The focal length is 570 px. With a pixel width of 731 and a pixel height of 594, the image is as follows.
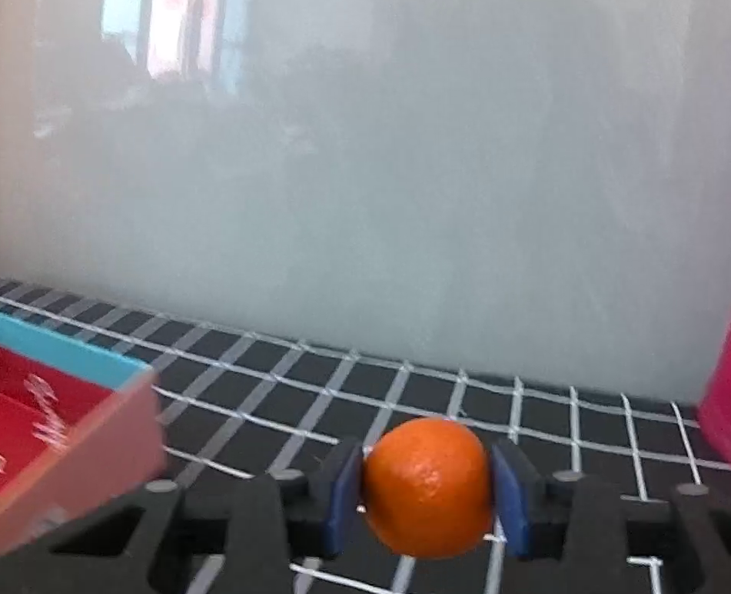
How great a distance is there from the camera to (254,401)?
0.352 metres

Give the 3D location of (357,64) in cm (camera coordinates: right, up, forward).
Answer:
(-0.9, 16.8, 39.2)

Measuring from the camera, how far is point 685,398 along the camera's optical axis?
0.397 metres

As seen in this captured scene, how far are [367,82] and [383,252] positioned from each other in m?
0.128

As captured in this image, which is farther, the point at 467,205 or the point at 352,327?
the point at 352,327

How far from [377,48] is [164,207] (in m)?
0.225

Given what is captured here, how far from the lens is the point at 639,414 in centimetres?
36.1

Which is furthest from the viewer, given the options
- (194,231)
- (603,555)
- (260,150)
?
(194,231)

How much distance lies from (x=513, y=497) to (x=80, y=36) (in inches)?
20.90

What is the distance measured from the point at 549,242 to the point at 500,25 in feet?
0.523

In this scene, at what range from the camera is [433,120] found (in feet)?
1.280

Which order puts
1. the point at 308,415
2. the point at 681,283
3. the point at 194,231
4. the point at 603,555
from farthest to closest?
the point at 194,231, the point at 681,283, the point at 308,415, the point at 603,555

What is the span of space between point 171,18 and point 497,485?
0.449 meters

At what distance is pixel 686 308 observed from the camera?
379 millimetres

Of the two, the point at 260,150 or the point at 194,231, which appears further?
the point at 194,231

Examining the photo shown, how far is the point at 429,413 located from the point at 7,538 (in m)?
0.257

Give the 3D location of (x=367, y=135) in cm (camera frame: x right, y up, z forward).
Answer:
(0.0, 11.8, 40.7)

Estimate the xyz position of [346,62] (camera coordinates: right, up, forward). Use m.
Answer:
(-0.017, 0.170, 0.393)

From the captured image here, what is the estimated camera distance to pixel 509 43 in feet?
1.176

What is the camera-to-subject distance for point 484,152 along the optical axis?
0.388m

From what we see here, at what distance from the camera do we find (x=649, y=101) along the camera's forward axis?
1.125ft

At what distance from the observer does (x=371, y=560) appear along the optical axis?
240 millimetres

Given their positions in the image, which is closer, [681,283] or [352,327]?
[681,283]
